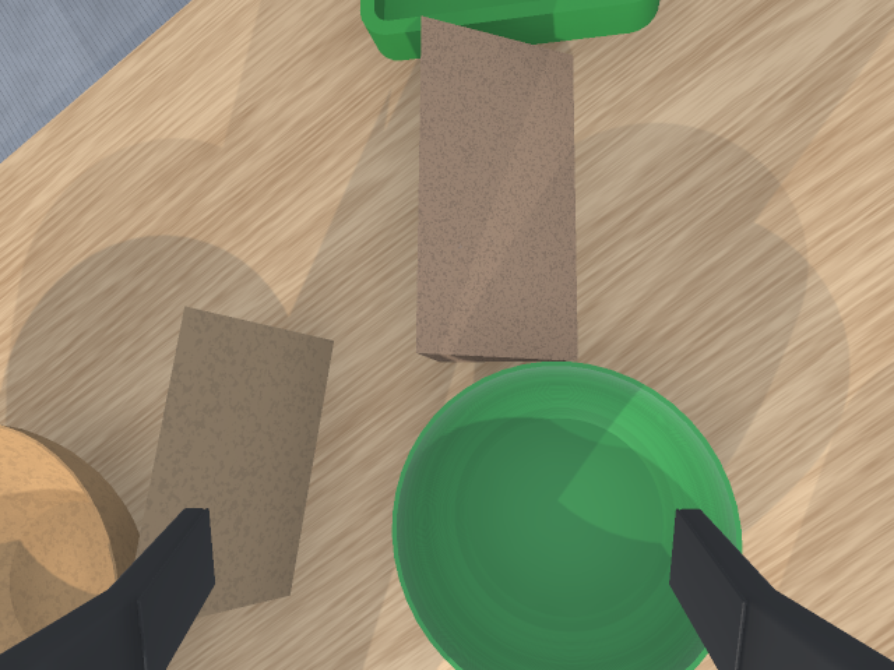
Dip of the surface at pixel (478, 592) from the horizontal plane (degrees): 49°
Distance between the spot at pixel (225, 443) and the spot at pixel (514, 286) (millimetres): 126 mm
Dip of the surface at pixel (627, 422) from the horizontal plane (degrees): 51°
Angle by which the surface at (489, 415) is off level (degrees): 55°
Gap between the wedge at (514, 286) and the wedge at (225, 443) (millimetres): 48 mm
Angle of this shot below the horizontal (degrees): 76°
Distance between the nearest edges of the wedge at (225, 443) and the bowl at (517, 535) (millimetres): 61 mm
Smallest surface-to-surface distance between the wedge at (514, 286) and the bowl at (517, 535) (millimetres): 13 mm
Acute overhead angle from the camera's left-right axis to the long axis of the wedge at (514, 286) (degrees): 89°
